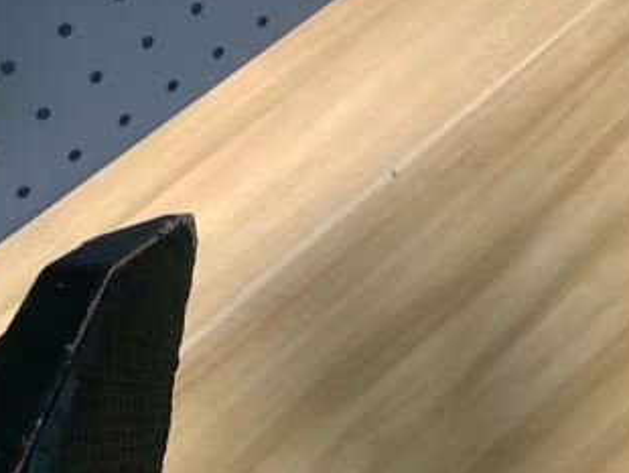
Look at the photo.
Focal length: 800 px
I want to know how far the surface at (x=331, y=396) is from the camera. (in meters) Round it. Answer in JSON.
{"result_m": 0.25}
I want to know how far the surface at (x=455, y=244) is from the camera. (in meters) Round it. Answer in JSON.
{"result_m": 0.27}
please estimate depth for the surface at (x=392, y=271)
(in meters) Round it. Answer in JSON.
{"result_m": 0.27}
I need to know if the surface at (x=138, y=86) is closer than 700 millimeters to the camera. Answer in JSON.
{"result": true}
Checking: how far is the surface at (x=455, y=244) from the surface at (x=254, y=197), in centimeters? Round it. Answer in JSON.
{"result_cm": 8}
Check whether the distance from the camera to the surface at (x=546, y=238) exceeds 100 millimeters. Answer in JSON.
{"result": true}
